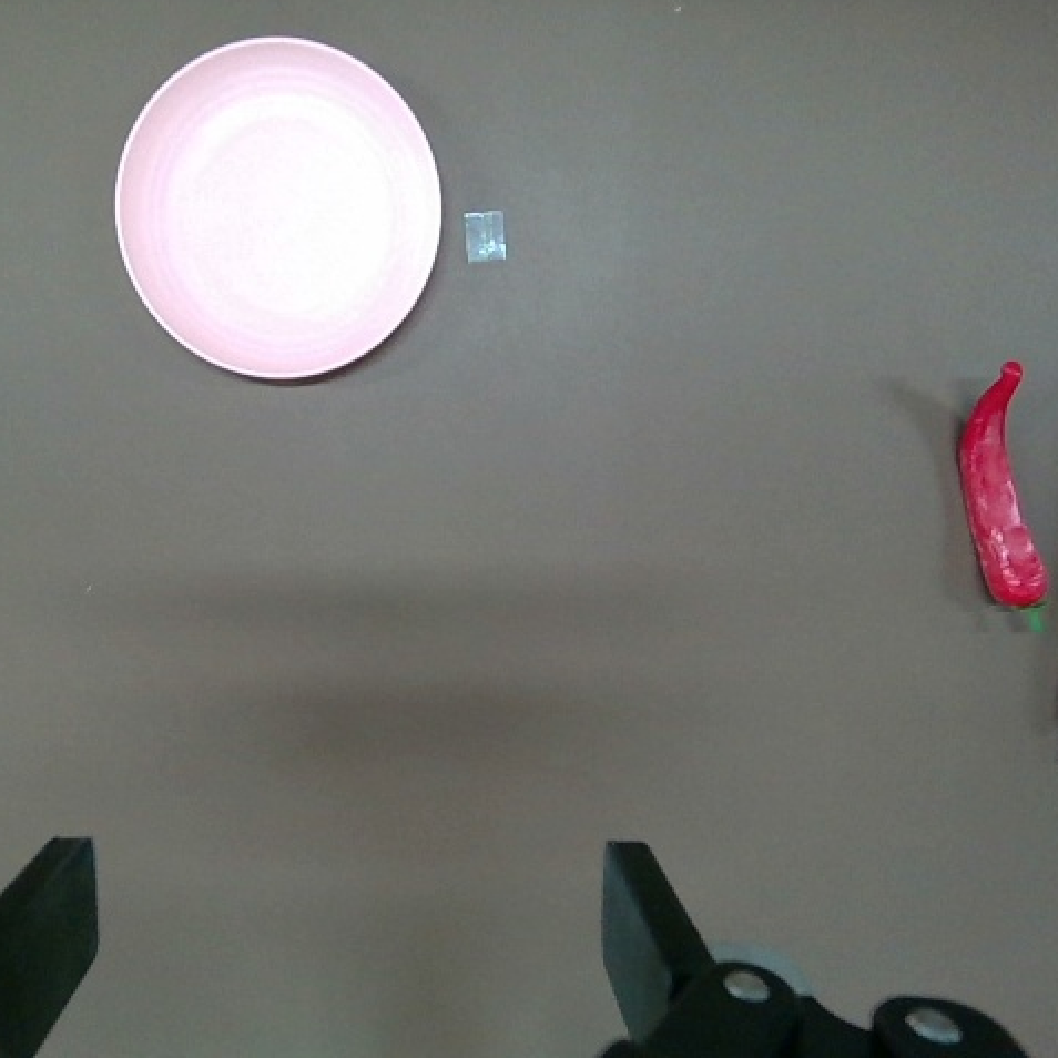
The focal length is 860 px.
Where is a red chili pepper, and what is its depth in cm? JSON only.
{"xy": [1012, 568], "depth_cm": 53.6}
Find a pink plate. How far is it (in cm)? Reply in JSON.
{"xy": [278, 202], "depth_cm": 53.2}
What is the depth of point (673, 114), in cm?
52.2
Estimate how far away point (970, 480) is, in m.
0.54
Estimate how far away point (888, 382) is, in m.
0.54
